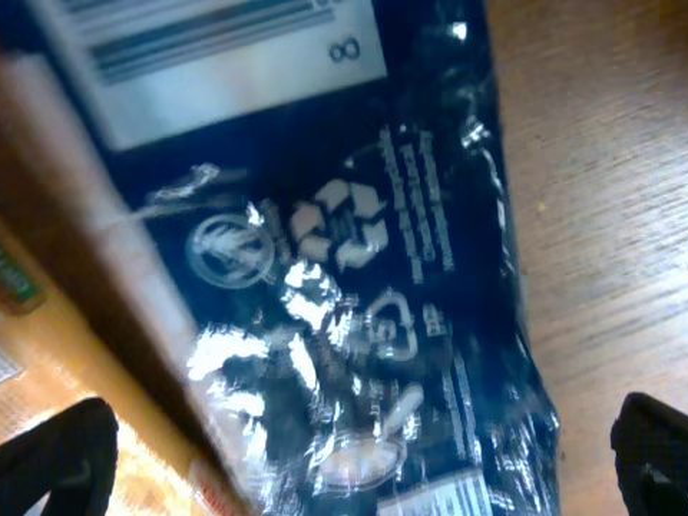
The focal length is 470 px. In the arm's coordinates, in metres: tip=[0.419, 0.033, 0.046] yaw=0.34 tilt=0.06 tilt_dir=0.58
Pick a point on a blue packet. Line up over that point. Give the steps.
Blue packet: pixel (290, 116)
Spot straight below the gripper: (373, 295)
Gap right in the picture ~ -0.020 m
Gap up in the picture ~ 0.054 m
Picture right, in the arm's axes = (cos(yaw), sin(yaw)) = (cos(0.34), sin(0.34)) = (0.943, 0.333)
Picture up, in the arm's axes = (-sin(yaw), cos(yaw)) = (-0.333, 0.943)
Move = gap right * picture right + gap up * picture up = -0.020 * (0.943, 0.333) + 0.054 * (-0.333, 0.943) = (-0.037, 0.044) m
Goal = tip + move = (0.419, 0.033) + (-0.037, 0.044) = (0.382, 0.077) m
Length of the move = sqrt((-0.037)**2 + 0.044**2) = 0.057 m
Lined up to begin with (within 0.02 m)? 0.057 >= 0.02, so no
